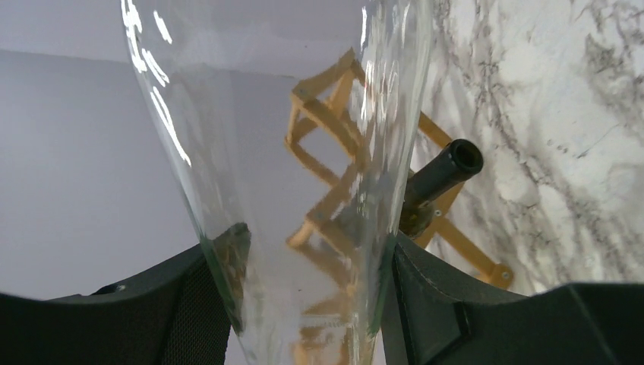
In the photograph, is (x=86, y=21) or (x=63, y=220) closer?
(x=63, y=220)

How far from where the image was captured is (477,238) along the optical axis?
0.43m

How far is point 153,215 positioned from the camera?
647mm

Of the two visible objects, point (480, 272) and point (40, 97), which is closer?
point (480, 272)

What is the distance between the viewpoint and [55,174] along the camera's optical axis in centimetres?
62.1

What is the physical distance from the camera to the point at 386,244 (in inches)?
4.53

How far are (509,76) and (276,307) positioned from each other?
0.41 metres

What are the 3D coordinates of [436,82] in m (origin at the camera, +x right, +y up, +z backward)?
(0.178, 0.166, -0.525)

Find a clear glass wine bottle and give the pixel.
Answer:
(288, 152)

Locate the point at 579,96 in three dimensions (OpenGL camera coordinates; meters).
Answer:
(0.241, 0.086, -0.309)

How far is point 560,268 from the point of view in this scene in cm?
32.4

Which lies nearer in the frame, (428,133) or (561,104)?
(561,104)

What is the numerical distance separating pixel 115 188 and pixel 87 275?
168 mm

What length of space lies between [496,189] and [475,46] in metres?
0.20

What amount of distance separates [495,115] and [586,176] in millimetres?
135

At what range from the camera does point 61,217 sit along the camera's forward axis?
59.9 cm

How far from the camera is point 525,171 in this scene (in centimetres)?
36.3

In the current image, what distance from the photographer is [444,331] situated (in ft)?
0.20
